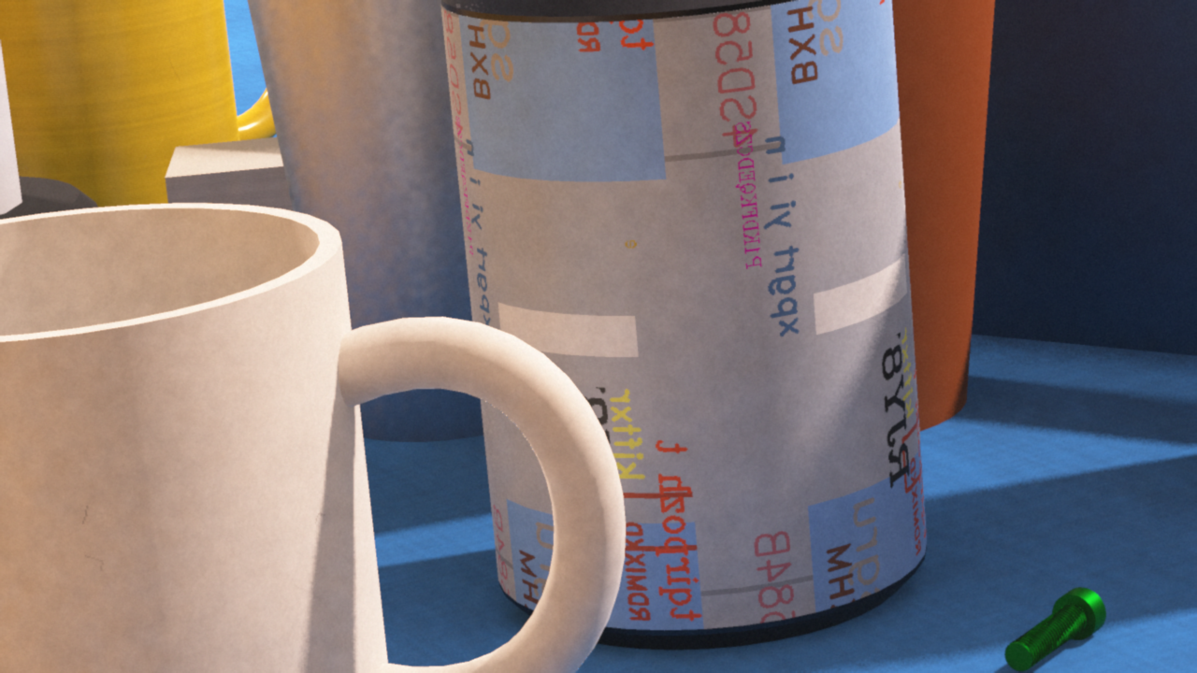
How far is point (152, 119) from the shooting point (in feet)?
2.76

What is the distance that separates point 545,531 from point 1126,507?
0.11 m

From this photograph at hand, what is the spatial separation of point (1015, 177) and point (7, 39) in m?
0.28

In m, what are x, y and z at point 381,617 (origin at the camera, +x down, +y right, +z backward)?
(0.040, -0.031, -0.472)

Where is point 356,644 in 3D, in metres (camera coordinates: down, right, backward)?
(0.043, -0.034, -0.459)

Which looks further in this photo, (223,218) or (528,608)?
(528,608)

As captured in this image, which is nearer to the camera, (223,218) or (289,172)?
(223,218)

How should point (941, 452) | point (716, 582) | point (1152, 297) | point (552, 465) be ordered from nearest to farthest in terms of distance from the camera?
1. point (552, 465)
2. point (716, 582)
3. point (941, 452)
4. point (1152, 297)

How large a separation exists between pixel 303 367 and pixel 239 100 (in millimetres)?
641

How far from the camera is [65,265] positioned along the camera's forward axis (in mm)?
496

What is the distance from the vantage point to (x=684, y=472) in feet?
1.73

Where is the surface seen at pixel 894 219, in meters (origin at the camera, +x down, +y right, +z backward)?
(-0.019, 0.049, -0.540)

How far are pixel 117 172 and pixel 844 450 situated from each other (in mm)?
352

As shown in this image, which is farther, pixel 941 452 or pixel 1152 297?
pixel 1152 297

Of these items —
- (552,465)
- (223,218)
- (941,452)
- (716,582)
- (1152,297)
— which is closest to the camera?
(552,465)

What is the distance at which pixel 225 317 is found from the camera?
430mm

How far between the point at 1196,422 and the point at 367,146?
17.0cm

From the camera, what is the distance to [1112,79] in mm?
678

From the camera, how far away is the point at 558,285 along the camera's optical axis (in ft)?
1.73

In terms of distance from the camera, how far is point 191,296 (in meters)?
0.49

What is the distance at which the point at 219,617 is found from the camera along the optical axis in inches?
17.20

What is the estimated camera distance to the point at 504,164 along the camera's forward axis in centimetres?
52.8

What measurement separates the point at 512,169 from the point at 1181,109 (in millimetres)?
196
